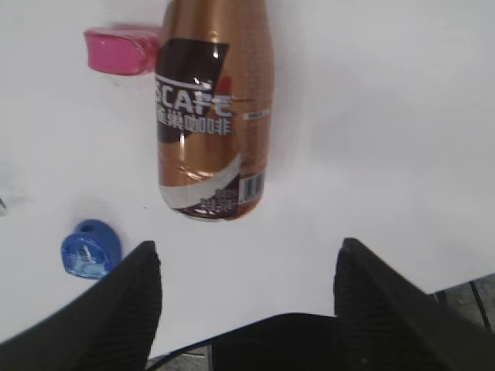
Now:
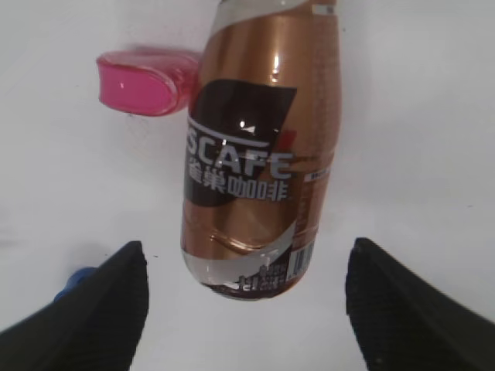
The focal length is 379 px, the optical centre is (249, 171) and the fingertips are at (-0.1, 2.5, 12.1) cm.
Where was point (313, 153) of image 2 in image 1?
[248, 96]
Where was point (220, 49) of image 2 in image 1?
[174, 14]
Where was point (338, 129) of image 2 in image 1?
[272, 79]
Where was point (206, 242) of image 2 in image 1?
[173, 172]
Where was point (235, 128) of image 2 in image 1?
[186, 76]
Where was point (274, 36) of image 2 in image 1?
[212, 3]
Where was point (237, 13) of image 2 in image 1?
out of view
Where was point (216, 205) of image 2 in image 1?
[178, 141]
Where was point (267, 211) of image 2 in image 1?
[217, 143]
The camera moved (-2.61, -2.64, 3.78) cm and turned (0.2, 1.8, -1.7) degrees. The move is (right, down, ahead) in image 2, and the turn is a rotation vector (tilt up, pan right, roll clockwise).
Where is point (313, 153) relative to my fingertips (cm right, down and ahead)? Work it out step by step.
In image 1: (248, 96)
Lens distortion: small
With the camera's turn undone = (248, 96) rotated by (-0.2, -1.8, 1.7) degrees = (238, 97)
Shift in x = 238 - 313 = -75 px
Pixels from centre = 238 - 249 = -11 px
Depth = (focal length · move right - pixels from centre · move ahead) / shift = (379 · (-2.61) - (-11) · 3.78) / (-75) = (-989.19 - (-41.58)) / (-75) = -947.61 / (-75) = 12.6 cm
Right of the camera = (x - centre x) · depth / focal length = (313 - 249) · 12.6 / 379 = 2.1 cm
Down from the camera = (y - centre y) · depth / focal length = (153 - 171) · 12.6 / 379 = -0.6 cm
Offset = (right, down, depth) - fingertips = (2.1, -0.6, 12.6) - (-0.1, 2.5, 12.1) = (2.2, -3.1, 0.5) cm
Between the fingers? no
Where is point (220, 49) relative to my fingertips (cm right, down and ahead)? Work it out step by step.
In image 1: (174, 14)
Lens distortion: small
With the camera's turn undone = (174, 14) rotated by (-0.2, -1.8, 1.7) degrees = (166, 12)
Shift in x = 166 - 220 = -54 px
Pixels from centre = 166 - 249 = -83 px
Depth = (focal length · move right - pixels from centre · move ahead) / shift = (379 · (-2.61) - (-83) · 3.78) / (-54) = (-989.19 - (-313.74)) / (-54) = -675.45 / (-54) = 12.5 cm
Right of the camera = (x - centre x) · depth / focal length = (220 - 249) · 12.5 / 379 = -1.0 cm
Down from the camera = (y - centre y) · depth / focal length = (49 - 171) · 12.5 / 379 = -4.0 cm
Offset = (right, down, depth) - fingertips = (-1.0, -4.0, 12.5) - (-0.1, 2.5, 12.1) = (-0.9, -6.5, 0.4) cm
Between the fingers? no
